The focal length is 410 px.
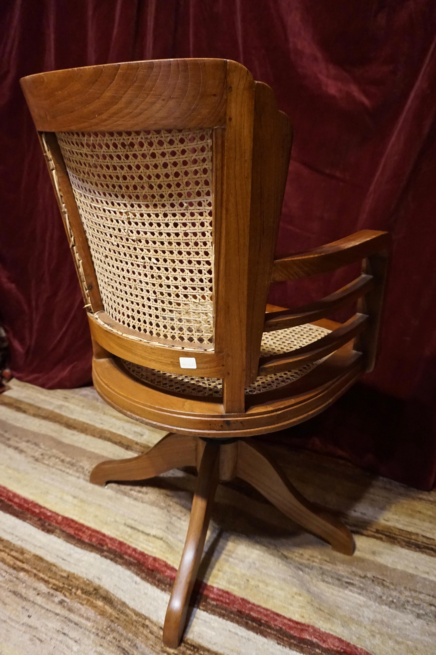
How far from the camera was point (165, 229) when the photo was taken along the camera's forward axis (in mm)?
524

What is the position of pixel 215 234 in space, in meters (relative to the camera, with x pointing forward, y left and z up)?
(0.47, 0.00, 0.11)

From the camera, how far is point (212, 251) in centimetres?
52

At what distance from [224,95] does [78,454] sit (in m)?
1.07

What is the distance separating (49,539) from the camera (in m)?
0.95

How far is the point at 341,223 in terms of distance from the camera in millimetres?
1008

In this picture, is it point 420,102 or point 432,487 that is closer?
point 420,102

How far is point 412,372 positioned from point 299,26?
2.74 ft

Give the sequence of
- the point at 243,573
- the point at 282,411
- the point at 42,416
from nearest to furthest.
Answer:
1. the point at 282,411
2. the point at 243,573
3. the point at 42,416

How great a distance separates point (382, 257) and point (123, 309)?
1.40 ft

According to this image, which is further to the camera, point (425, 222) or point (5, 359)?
point (5, 359)

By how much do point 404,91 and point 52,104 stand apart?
72 centimetres

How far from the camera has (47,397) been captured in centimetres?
144

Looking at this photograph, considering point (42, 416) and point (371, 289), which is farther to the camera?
point (42, 416)

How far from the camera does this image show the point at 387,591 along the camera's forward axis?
856mm

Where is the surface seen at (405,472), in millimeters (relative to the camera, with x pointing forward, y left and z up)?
(1109, -506, -391)

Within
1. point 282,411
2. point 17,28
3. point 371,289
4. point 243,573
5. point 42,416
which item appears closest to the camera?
point 282,411

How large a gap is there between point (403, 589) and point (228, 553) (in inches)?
14.7

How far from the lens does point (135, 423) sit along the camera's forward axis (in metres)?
1.33

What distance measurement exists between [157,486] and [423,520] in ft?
2.21

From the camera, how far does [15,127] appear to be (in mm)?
1217

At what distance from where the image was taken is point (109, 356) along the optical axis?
0.75 m

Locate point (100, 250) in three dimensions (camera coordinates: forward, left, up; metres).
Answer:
(0.63, 0.18, 0.12)
